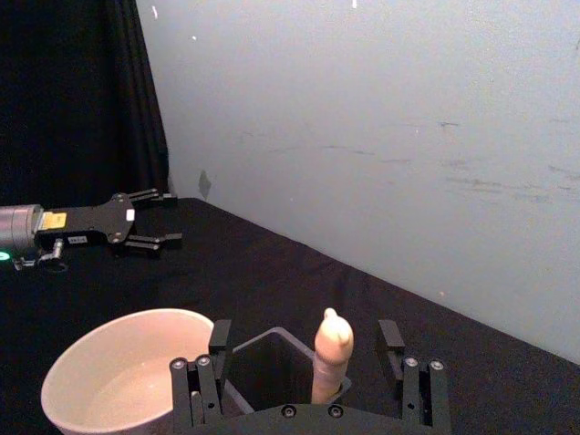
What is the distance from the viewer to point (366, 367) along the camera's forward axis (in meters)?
0.374

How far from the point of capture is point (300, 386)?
0.218m

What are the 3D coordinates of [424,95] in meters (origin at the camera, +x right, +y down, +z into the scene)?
(0.150, -0.137, 0.401)

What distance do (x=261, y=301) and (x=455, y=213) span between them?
266 mm

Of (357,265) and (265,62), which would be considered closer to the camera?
(357,265)

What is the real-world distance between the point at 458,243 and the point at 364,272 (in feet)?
0.478

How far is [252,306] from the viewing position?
47.1cm

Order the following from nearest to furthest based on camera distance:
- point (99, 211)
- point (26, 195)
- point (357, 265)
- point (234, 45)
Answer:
point (99, 211), point (357, 265), point (234, 45), point (26, 195)

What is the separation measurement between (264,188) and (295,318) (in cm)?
31.3

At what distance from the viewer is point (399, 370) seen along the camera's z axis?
137 mm

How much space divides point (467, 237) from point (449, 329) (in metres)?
0.106

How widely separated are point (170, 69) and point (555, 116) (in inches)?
32.00

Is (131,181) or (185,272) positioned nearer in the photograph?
(185,272)

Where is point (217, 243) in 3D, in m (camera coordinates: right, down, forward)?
(-0.134, 0.047, 0.666)

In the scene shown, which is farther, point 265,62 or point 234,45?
point 234,45

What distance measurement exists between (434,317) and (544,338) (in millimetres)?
107

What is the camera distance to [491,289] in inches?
15.73

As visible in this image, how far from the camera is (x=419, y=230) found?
0.453 m

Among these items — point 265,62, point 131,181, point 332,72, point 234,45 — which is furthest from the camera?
point 131,181

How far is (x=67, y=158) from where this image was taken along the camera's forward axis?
0.896m

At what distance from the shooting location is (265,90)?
24.15 inches

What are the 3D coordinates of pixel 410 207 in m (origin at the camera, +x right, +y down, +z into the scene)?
(0.152, -0.013, 0.453)

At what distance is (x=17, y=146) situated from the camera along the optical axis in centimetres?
82.0
